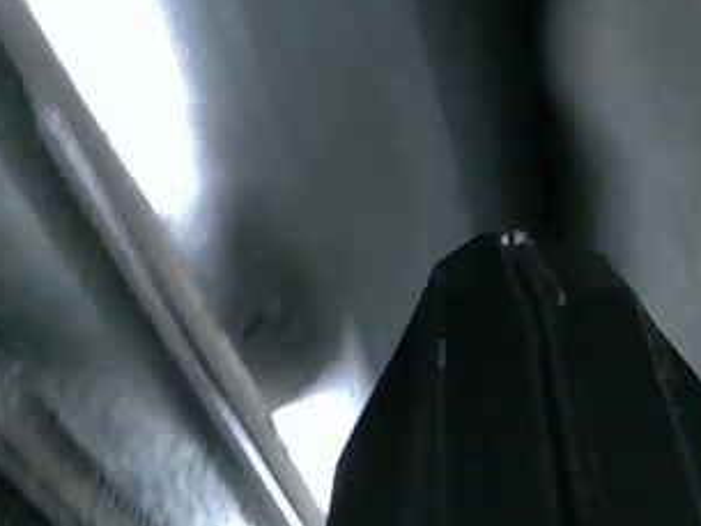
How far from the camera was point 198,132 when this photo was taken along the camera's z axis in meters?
0.081

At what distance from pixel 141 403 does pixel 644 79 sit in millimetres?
53

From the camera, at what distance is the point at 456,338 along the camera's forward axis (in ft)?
0.235

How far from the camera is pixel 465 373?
0.069 metres

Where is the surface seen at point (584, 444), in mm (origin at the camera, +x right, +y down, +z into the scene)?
(16, 13, 63)

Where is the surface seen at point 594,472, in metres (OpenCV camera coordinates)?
(0.016, 0.014, 0.061)

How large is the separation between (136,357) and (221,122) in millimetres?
22

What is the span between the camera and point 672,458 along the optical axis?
0.062m

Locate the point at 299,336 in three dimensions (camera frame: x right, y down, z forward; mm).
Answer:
(-5, 7, 95)

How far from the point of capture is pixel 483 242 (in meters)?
0.077

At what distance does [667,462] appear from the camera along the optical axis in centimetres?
6.1

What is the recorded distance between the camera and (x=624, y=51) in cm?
8.0

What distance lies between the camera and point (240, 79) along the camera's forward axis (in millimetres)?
83

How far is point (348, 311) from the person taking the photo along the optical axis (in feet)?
0.327
